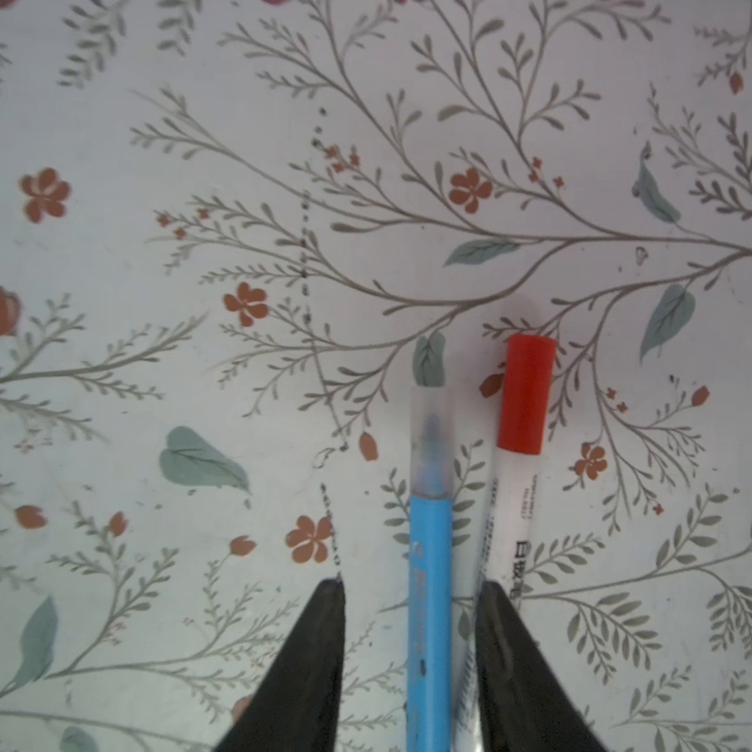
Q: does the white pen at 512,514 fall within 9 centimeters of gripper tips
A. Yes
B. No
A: A.
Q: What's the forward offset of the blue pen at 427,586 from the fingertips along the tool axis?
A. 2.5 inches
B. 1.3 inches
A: B.
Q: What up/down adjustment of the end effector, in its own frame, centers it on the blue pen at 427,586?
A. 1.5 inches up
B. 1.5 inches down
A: B.
